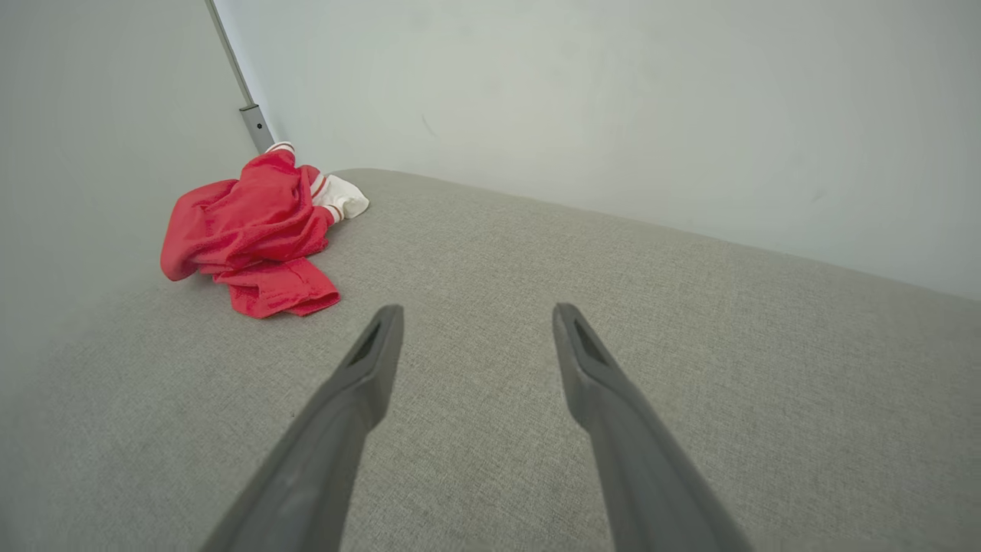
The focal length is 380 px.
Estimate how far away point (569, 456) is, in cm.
18.4
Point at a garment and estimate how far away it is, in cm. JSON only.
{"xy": [247, 227], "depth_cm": 30.8}
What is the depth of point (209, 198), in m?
0.360
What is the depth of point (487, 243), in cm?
33.9
